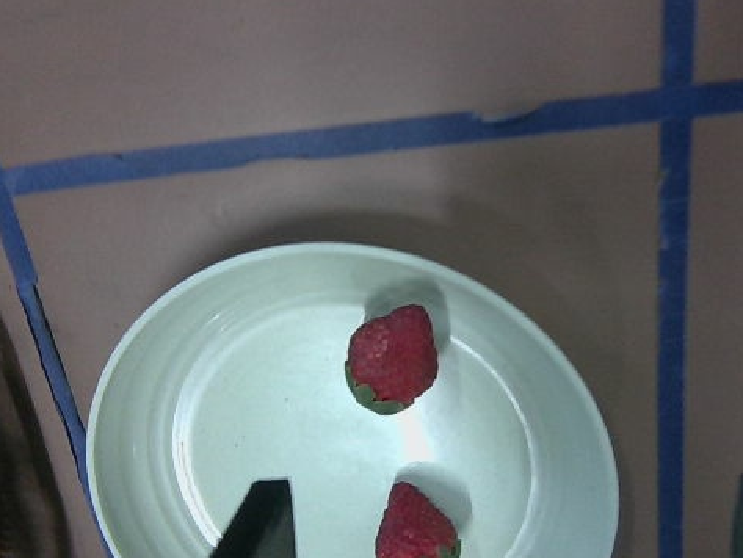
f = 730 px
What's the camera's distance to the strawberry @ x=392, y=365?
A. 238 millimeters
B. 109 millimeters
Answer:
A
distance from camera to the plate?
A. 276 millimeters
B. 453 millimeters
Answer:
A
Width across the strawberry @ x=392, y=365, please.
A. 97 millimeters
B. 31 millimeters
C. 45 millimeters
D. 66 millimeters
Answer:
B
